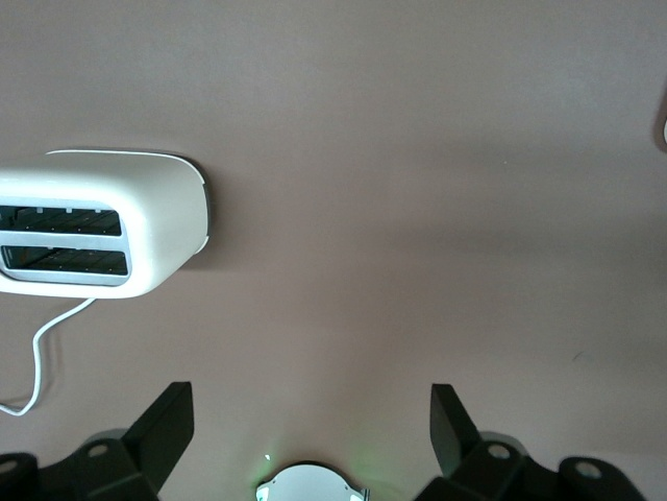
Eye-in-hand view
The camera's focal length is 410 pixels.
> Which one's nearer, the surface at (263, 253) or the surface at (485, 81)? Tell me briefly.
Closer: the surface at (485, 81)
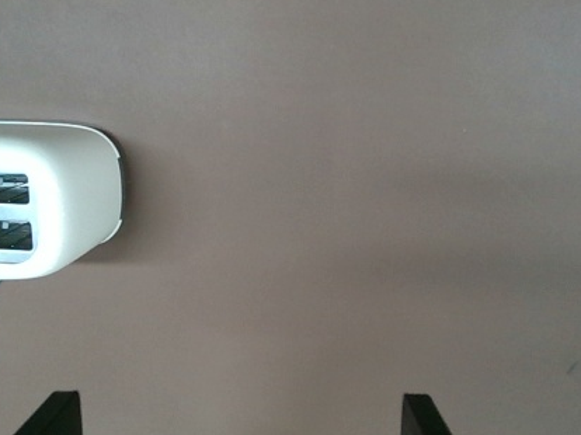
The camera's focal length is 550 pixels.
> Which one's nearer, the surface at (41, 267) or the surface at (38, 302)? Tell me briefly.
Closer: the surface at (41, 267)
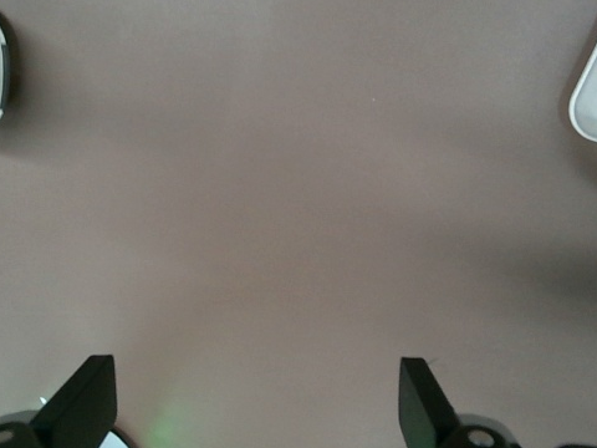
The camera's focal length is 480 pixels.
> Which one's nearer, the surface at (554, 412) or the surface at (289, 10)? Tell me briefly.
Closer: the surface at (289, 10)
